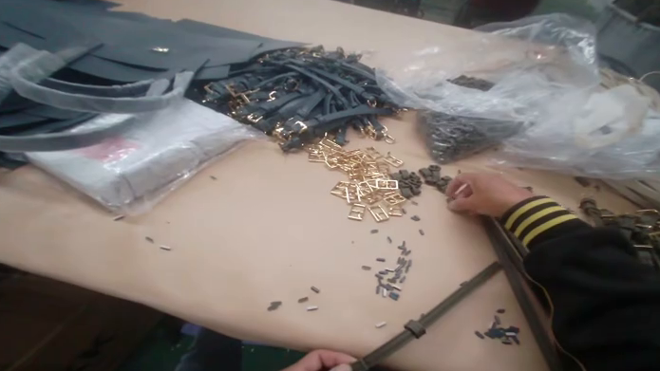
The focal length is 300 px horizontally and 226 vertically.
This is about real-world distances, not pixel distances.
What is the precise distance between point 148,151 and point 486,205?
391mm

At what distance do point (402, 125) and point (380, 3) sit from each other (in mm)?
1940

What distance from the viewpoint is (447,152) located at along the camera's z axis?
459 millimetres

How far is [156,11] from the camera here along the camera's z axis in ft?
2.97

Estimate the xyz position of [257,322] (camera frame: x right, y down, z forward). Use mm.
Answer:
(-65, 169, 271)

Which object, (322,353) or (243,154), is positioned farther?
(243,154)

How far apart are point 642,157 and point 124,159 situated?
2.037 feet

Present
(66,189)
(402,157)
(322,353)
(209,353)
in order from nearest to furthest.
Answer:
1. (322,353)
2. (66,189)
3. (402,157)
4. (209,353)

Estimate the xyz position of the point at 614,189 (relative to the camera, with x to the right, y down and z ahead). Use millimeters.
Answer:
(456, 8, 438)

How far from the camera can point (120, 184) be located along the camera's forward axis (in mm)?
347

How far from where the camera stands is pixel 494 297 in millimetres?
293

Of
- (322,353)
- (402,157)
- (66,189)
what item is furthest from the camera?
(402,157)

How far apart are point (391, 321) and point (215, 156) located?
1.156 feet

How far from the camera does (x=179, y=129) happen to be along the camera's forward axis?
0.41m

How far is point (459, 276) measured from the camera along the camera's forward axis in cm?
31.1

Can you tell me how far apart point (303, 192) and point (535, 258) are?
277mm

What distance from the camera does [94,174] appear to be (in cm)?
35.1

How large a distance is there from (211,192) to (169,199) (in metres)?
0.05

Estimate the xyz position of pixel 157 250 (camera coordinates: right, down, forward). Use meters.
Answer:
(-0.175, 0.090, 0.323)

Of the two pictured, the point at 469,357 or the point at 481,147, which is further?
the point at 481,147

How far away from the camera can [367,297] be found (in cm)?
28.9

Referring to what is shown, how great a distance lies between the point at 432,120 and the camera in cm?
47.0

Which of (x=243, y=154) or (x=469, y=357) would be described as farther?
(x=243, y=154)
